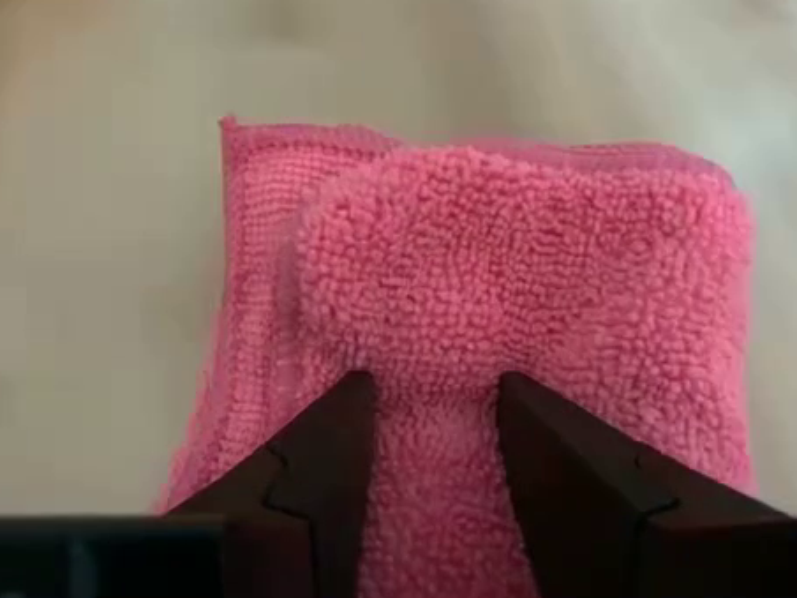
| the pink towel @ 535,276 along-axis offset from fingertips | 0.008 metres |
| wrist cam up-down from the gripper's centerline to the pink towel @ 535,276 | 0.021 metres up |
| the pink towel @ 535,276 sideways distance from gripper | 0.017 metres right |
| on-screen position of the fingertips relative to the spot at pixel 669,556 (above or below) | above |
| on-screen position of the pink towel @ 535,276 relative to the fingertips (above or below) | above |
